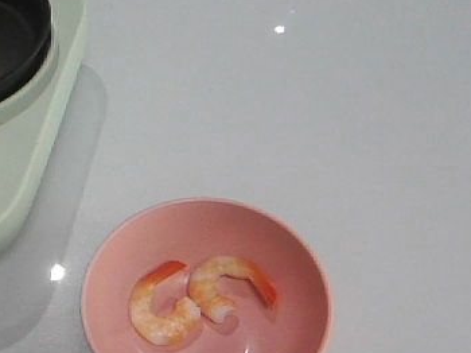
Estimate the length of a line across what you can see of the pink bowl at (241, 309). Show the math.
Real size: about 13.2 cm
Endpoints: (82, 309), (330, 309)
Size in the image = 330 - 82 = 248 px
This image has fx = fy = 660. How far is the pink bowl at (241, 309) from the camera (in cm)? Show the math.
Distance from the camera = focal length * real size / size in the image = 660 * 13.2 / 248 = 35.1 cm
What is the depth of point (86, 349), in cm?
40.4
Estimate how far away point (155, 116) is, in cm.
51.6
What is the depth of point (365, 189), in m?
0.475
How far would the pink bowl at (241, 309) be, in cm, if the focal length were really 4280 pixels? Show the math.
Distance from the camera = focal length * real size / size in the image = 4280 * 13.2 / 248 = 227.8 cm
